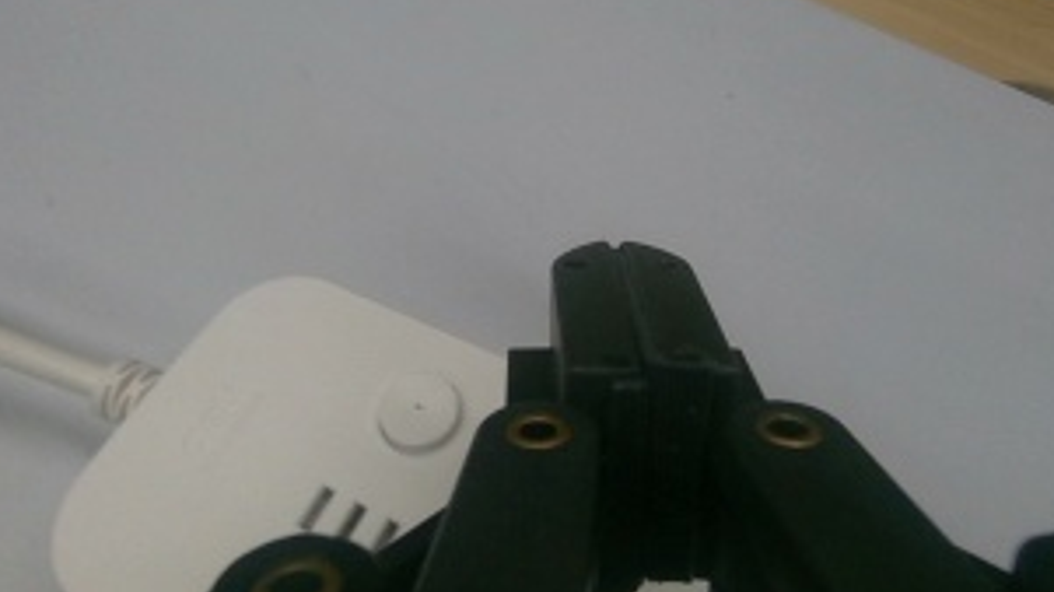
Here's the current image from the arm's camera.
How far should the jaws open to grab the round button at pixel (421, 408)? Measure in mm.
14 millimeters.

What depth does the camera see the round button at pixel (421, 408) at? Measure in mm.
133 millimeters.

